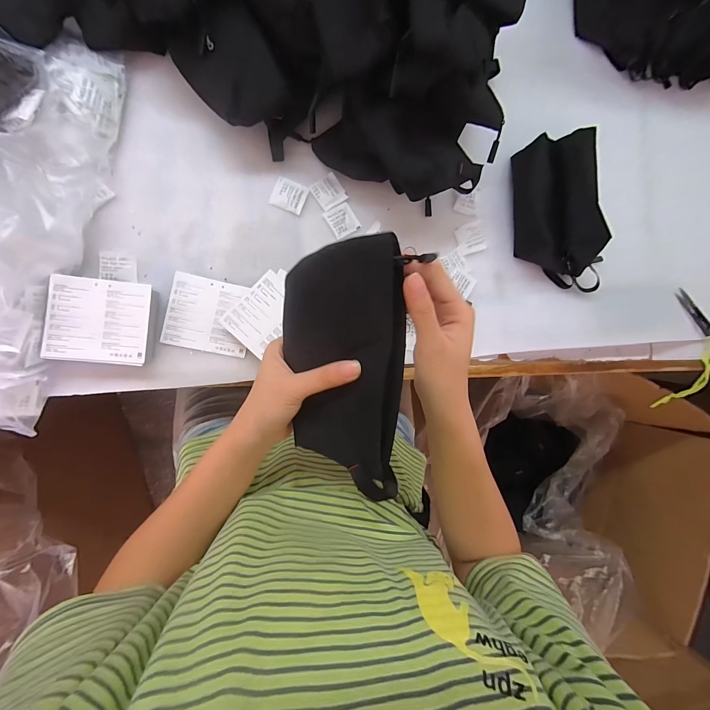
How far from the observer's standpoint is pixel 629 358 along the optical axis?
0.517 meters

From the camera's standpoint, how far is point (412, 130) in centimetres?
35.8

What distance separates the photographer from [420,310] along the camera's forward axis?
9.08 inches

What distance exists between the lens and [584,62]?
514mm

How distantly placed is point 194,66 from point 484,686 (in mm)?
601

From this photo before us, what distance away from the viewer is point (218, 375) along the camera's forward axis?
412mm

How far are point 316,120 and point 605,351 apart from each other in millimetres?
543

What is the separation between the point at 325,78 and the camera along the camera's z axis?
32.8 centimetres

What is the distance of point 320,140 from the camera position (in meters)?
0.420

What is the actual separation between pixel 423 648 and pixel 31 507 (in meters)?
0.821

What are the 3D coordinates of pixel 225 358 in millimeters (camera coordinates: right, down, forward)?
(-166, 5, 408)

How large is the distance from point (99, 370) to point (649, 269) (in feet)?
2.654

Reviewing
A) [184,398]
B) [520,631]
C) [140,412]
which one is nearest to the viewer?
[520,631]

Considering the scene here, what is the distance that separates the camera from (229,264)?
1.334 feet

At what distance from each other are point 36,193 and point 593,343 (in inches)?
28.56

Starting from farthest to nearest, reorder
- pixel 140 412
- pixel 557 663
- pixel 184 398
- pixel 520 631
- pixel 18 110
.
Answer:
pixel 140 412, pixel 184 398, pixel 18 110, pixel 520 631, pixel 557 663

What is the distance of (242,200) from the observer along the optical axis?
40.7cm

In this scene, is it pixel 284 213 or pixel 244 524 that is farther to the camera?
pixel 284 213

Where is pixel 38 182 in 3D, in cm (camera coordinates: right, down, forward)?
(-30.8, -16.8, 30.9)

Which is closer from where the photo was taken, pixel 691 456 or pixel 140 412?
pixel 691 456

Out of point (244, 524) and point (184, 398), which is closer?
point (244, 524)

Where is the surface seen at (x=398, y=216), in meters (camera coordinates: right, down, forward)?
(0.061, -0.195, 0.447)

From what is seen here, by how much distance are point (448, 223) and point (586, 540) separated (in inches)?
37.67
